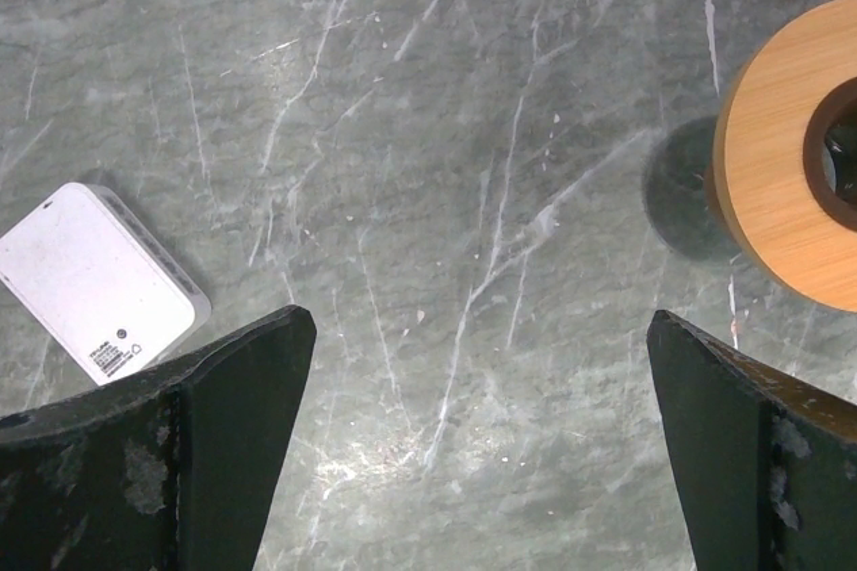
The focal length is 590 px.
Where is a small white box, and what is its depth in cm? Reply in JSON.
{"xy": [98, 279], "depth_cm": 32.1}
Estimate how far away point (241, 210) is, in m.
0.346
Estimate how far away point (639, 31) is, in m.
0.355
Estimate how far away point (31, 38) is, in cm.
33.7
